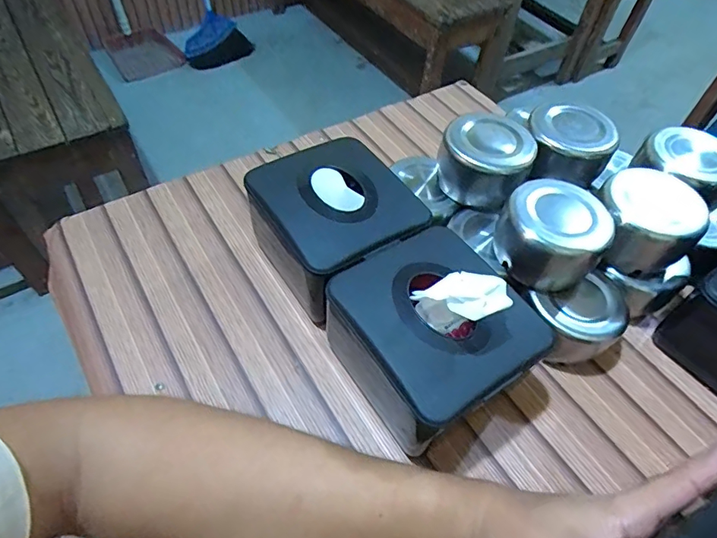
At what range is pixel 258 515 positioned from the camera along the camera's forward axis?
0.266m

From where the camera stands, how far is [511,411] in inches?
14.51

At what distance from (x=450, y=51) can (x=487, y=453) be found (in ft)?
4.652

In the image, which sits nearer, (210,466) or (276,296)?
(210,466)

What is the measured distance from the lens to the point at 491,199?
0.425m

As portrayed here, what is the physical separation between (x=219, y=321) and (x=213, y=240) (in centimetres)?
9.7

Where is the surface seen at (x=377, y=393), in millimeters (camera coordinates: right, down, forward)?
(15, 98, 370)

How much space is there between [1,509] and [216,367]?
0.574 ft

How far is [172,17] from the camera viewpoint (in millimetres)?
2160

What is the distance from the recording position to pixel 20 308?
50.49 inches

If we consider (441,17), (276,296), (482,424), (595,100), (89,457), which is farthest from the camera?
(595,100)

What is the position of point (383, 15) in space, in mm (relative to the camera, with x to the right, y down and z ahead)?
(88, -906, 1673)

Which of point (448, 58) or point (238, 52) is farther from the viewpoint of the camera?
point (238, 52)

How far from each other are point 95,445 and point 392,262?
217mm

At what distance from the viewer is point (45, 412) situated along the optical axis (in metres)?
0.273

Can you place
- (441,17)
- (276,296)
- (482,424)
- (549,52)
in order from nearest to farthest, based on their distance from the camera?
1. (482,424)
2. (276,296)
3. (441,17)
4. (549,52)

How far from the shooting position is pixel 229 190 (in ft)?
1.602

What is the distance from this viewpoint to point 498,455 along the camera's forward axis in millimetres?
348

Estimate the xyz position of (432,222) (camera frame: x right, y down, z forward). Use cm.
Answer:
(6.0, -3.8, 37.7)

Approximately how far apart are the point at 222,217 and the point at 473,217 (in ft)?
0.812

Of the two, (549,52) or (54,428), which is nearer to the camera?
(54,428)

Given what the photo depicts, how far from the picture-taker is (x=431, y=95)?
635 mm

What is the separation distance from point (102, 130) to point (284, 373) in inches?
38.26
